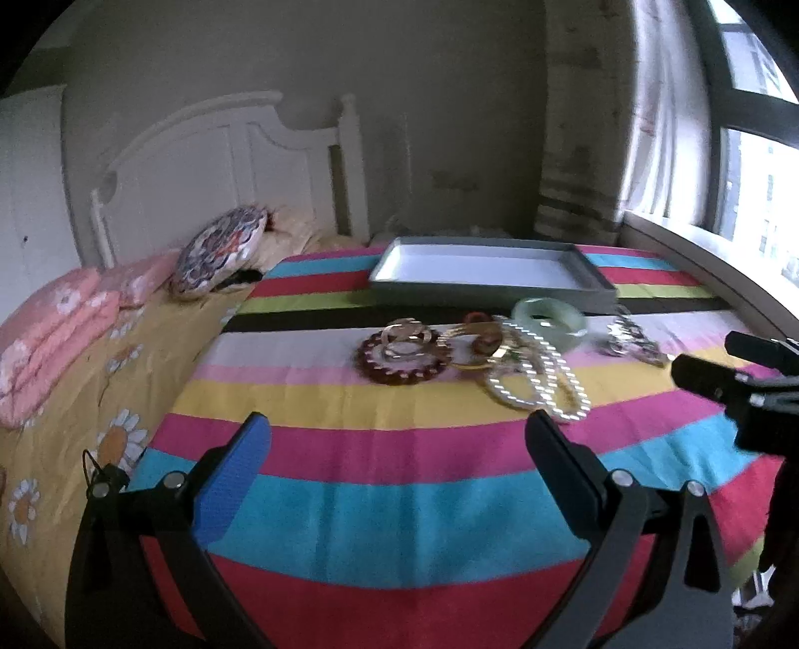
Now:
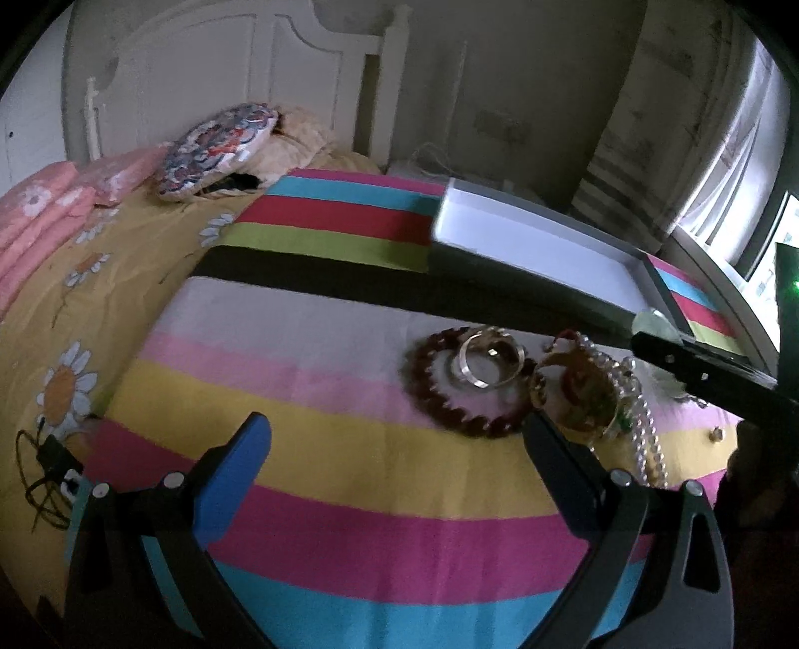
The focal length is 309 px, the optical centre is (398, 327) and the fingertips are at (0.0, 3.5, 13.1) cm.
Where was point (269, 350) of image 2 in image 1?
[270, 362]
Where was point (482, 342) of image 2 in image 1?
[405, 332]
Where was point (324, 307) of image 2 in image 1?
[304, 335]
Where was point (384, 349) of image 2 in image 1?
[343, 349]
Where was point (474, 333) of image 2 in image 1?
[394, 325]
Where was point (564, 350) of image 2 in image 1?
[471, 326]
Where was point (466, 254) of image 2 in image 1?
[399, 284]
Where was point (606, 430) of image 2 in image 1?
[503, 364]
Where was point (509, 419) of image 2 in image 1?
[421, 370]
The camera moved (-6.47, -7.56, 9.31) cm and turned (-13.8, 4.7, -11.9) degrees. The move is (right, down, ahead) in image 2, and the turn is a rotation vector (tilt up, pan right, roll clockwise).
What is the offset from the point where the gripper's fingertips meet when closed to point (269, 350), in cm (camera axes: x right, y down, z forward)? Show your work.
Match in image 1: (270, 362)
Lens distortion: small
Without the rotation = (270, 362) rotated by (13.8, -4.7, 11.9) degrees = (241, 256)
Disparity in y = 256 − 350 = -94 px
Pixels from centre = 256 − 327 = -71 px
Depth = (focal length × move down − pixels from centre × move ahead) / disparity = (309 × (-7.56) − (-71) × 9.31) / (-94) = (-2336.04 − (-661.01)) / (-94) = -1675.03 / (-94) = 17.8 cm
Right of the camera ≈ -8.0 cm
Down from the camera ≈ 1.4 cm
From the fingertips = (right, down, depth) − fingertips = (-8.0, 1.4, 17.8) − (0.0, 3.5, 13.1) = (-8.0, -2.1, 4.7) cm
If I closed now, would that point be between the fingertips? no
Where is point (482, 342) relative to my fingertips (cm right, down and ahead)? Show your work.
Match in image 1: (405, 332)
Lens distortion: small
Without the rotation = (405, 332) rotated by (13.8, -4.7, 11.9) degrees = (386, 256)
Disparity in x = 386 − 482 = -96 px
Pixels from centre = 386 − 398 = -12 px
Depth = (focal length × move right − pixels from centre × move ahead) / disparity = (309 × (-6.47) − (-12) × 9.31) / (-96) = (-1999.23 − (-111.72)) / (-96) = -1887.51 / (-96) = 19.7 cm
Right of the camera ≈ 5.5 cm
Down from the camera ≈ 1.0 cm
From the fingertips = (right, down, depth) − fingertips = (5.5, 1.0, 19.7) − (0.0, 3.5, 13.1) = (5.5, -2.5, 6.6) cm
If I closed now, would that point be between the fingertips? no
